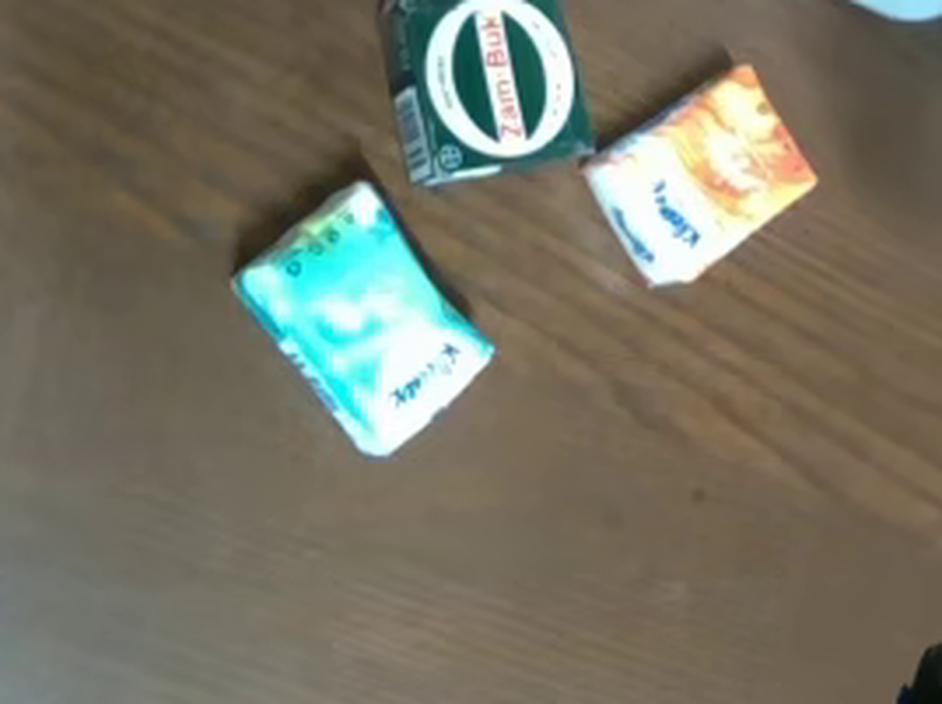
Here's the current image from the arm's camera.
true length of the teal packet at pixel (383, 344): 7.6 cm
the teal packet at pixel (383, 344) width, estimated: 5.1 cm
